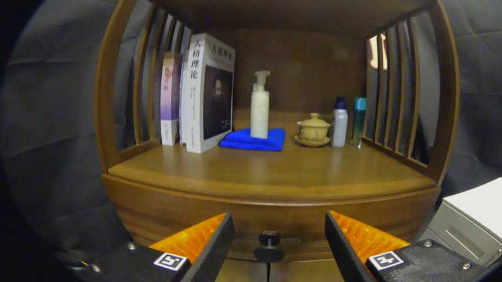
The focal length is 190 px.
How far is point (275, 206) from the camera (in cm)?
21.8
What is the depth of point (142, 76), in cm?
29.0
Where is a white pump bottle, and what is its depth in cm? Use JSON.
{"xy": [260, 106], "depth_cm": 44.8}
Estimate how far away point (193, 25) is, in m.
0.448
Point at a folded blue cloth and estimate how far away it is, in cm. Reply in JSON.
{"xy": [253, 140], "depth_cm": 42.1}
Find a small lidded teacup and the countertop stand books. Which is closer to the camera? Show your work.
Small lidded teacup: at (313, 129), depth ≈ 44.3 cm
Countertop stand books: at (207, 92), depth ≈ 36.5 cm
Depths: 36.5 < 44.3
Closer: countertop stand books
